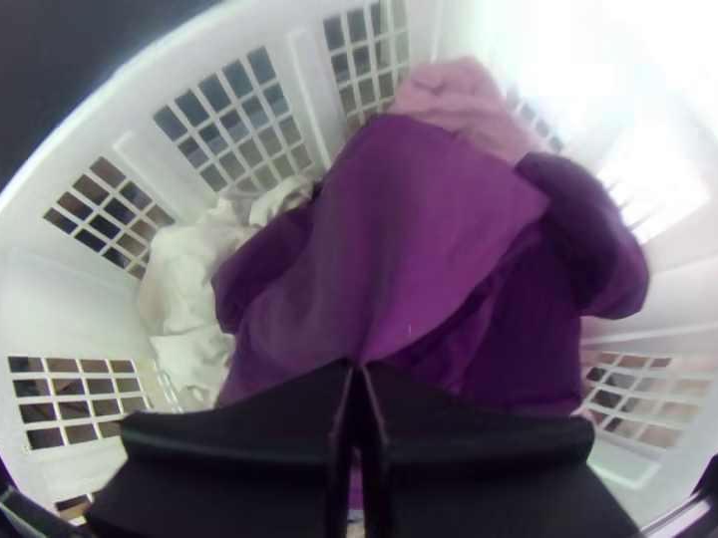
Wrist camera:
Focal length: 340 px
the white cloth located at column 190, row 269 range from camera:
281 mm
the spot at column 174, row 90 range from camera:
196 mm
the spot at column 265, row 267 range from camera:
280 mm
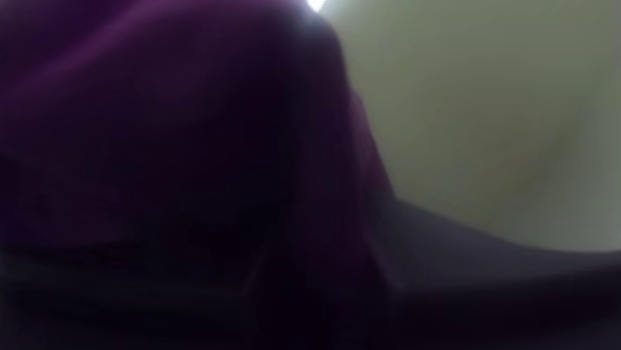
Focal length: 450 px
the spot at column 392, row 111 range from camera:
875 mm
the spot at column 534, row 37 range from camera:
873 mm
the spot at column 433, row 147 range from camera:
997 mm
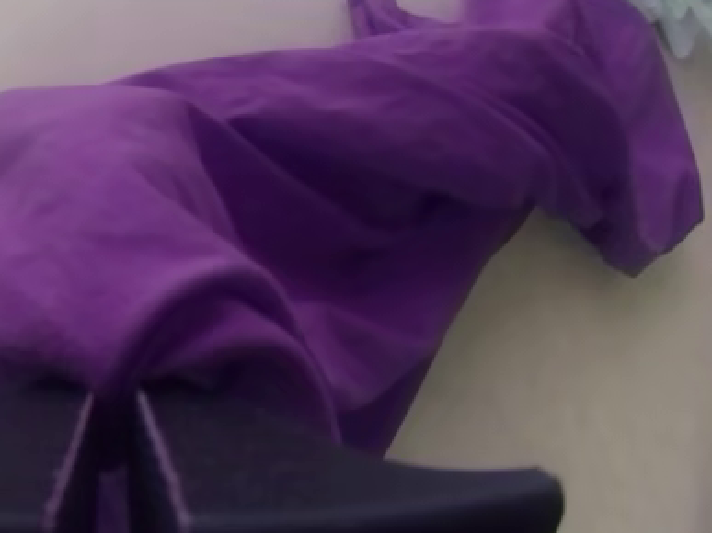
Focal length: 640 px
the spot at column 490, row 289 range from camera:
325 mm
the spot at column 247, row 138 range from camera:
212 mm
the t-shirt located at column 376, row 138 range from camera:
222 mm
